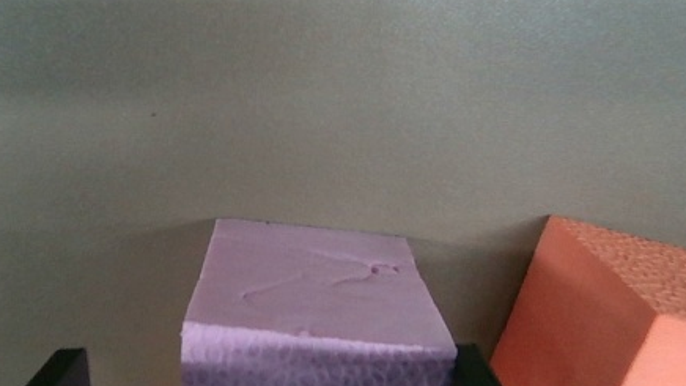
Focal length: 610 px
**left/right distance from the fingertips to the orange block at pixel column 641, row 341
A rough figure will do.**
Right by 9 cm

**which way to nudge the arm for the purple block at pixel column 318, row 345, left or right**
Right

